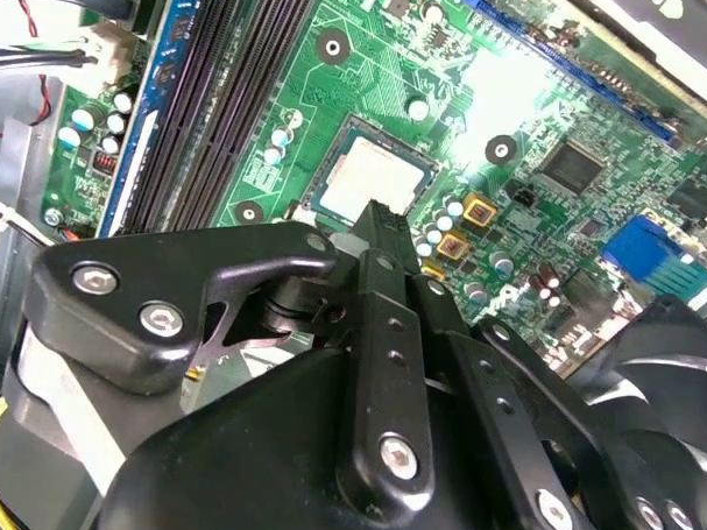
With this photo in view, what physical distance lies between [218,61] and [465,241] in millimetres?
119

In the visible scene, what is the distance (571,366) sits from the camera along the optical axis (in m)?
0.23

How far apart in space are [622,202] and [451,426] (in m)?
0.15

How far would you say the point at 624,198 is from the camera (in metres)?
0.19

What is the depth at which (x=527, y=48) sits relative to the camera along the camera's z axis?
0.16 meters

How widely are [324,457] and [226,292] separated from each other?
41mm

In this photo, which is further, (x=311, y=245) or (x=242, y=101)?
(x=242, y=101)

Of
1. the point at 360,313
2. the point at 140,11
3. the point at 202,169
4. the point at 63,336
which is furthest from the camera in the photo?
the point at 202,169

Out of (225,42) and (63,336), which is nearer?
(63,336)

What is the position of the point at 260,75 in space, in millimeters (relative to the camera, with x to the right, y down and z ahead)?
(-34, -69, 166)

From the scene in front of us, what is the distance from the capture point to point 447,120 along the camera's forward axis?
0.18 m

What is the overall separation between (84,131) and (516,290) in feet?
0.65

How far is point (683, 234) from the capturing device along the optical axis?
7.67 inches

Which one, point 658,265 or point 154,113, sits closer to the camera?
point 154,113

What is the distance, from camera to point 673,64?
10.0cm

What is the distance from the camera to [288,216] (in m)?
0.20

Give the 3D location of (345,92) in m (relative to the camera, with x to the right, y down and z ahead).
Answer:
(-0.003, -0.064, 0.171)

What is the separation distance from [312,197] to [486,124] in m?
0.07

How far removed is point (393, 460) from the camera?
2.48 inches

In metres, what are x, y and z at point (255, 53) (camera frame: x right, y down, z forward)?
(-0.035, -0.075, 0.162)

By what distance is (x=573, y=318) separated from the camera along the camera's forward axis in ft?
0.72

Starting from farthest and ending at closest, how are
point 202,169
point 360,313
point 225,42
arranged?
point 202,169 > point 225,42 > point 360,313

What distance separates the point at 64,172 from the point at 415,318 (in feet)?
0.55
